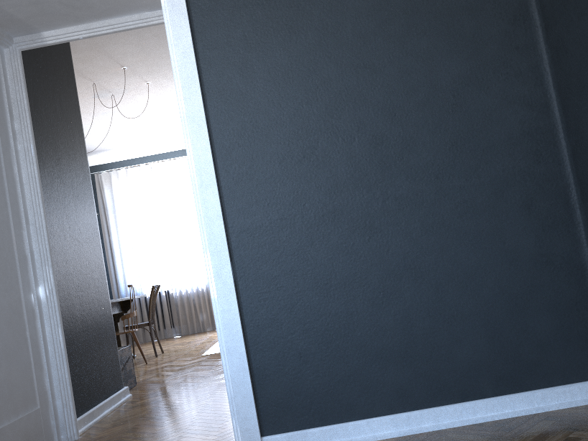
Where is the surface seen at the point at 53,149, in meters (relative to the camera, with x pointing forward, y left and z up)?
(3.98, 1.51, 0.45)

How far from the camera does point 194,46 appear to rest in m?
2.55

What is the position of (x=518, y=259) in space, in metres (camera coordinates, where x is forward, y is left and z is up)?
(2.47, -0.86, -0.15)

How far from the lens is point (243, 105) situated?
2532mm

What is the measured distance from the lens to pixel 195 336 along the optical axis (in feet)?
30.5

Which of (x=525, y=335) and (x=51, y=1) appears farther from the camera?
(x=51, y=1)

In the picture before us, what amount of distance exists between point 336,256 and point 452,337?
0.54m

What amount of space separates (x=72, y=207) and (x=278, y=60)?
218 cm

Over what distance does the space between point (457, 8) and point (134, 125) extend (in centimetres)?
665

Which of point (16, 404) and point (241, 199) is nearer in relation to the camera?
point (241, 199)

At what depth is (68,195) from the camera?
4.10 metres

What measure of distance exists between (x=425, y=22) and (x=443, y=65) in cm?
19

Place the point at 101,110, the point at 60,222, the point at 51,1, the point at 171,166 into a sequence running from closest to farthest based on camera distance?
the point at 51,1, the point at 60,222, the point at 101,110, the point at 171,166

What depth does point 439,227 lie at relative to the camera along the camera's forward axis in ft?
8.15

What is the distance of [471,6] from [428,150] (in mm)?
604

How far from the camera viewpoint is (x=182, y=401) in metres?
3.97

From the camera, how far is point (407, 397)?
2433mm

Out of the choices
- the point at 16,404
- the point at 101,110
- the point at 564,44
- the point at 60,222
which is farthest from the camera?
the point at 101,110

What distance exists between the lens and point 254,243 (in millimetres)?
2488

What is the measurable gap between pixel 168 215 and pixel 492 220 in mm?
8042

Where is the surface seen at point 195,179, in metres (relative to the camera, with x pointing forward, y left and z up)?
(2.49, 0.39, 0.16)

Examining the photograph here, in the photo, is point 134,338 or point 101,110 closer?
point 134,338

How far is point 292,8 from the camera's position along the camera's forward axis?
2.56m
